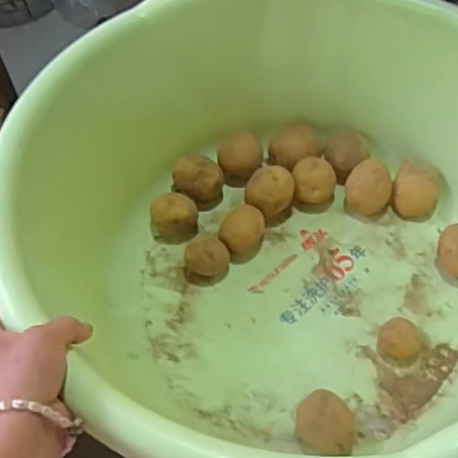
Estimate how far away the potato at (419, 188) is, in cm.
75.1
